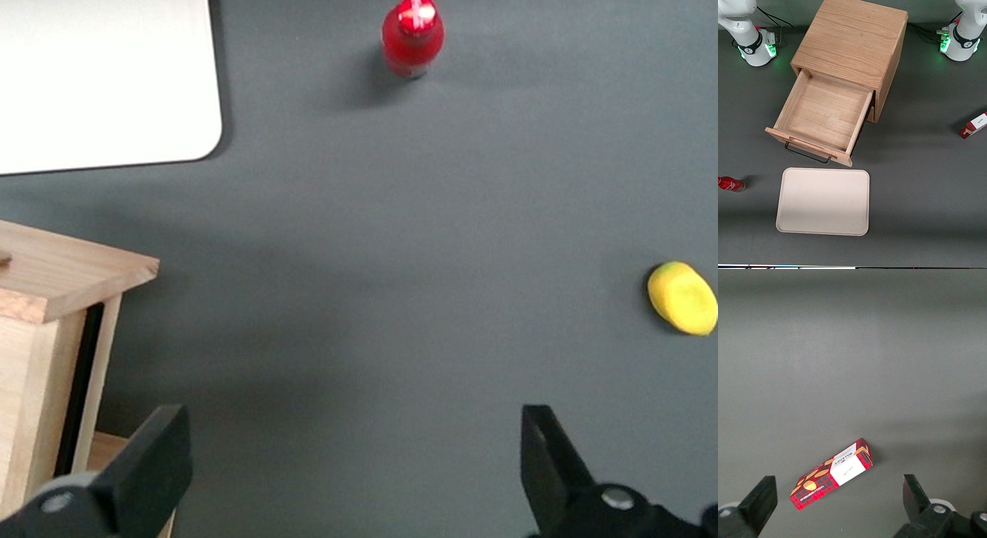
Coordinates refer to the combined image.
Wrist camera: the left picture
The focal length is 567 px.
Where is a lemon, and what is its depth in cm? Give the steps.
Location: (683, 296)
Endpoints: (663, 320), (704, 278)
Size in pixels = √((704 - 663)² + (320 - 278)²) = 59 px
Physical size ≈ 5.9 cm
Distance from the camera = focal length × physical size / size in pixels = 567 × 5.9 / 59 = 56.7 cm
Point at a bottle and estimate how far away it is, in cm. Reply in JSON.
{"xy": [412, 35], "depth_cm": 41.6}
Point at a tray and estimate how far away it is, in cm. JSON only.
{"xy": [58, 31], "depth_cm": 57.6}
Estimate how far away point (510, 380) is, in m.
0.630
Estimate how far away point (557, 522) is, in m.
0.099
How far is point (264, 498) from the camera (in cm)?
64.6
